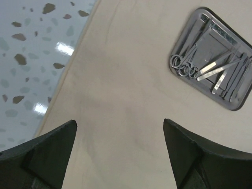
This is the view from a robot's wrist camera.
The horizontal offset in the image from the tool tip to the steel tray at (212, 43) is 20.9 cm to the right.
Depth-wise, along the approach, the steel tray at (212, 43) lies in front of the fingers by 24.9 cm.
